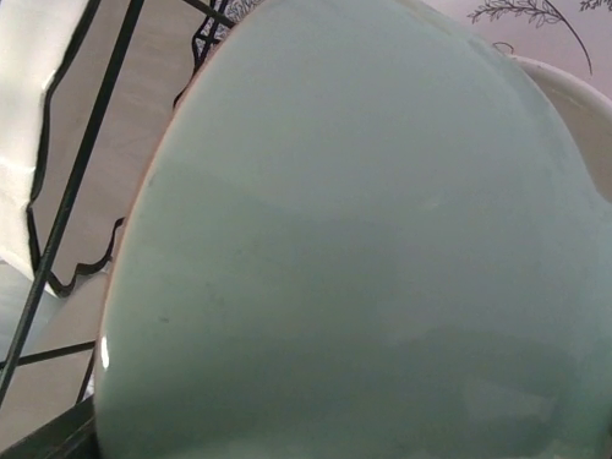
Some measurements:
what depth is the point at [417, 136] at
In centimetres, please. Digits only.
7.6
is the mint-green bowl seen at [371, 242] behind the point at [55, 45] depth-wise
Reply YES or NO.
NO
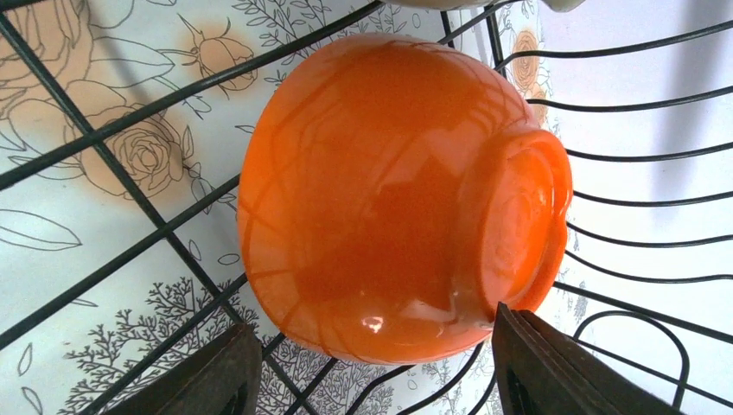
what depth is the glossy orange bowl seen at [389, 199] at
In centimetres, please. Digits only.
8.6
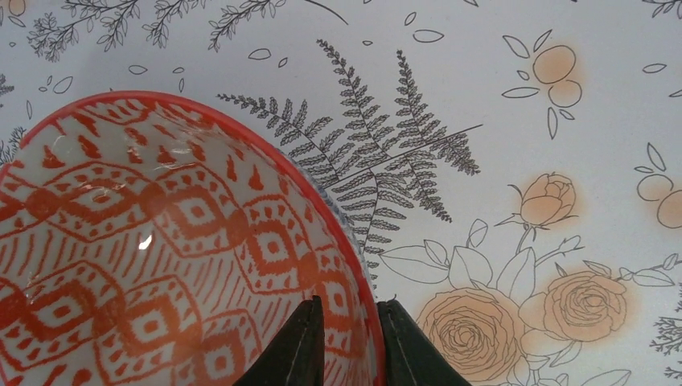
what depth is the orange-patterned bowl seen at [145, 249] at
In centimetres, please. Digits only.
12.2
